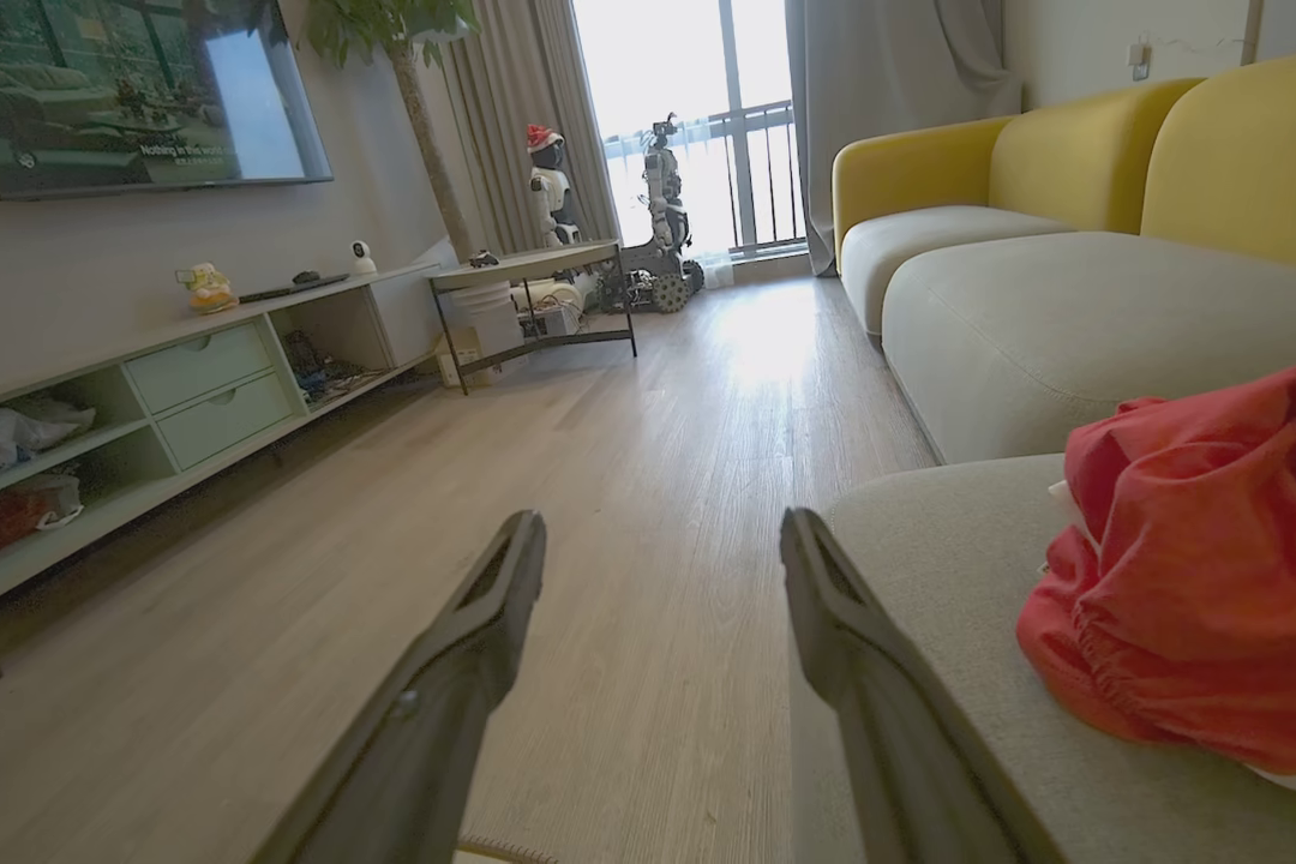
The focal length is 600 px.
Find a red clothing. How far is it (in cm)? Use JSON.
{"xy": [1227, 640], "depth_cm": 19.4}
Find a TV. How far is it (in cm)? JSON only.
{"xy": [123, 94], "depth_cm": 166.9}
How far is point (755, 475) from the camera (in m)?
1.314
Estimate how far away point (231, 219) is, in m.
2.004
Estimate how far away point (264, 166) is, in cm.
209.4
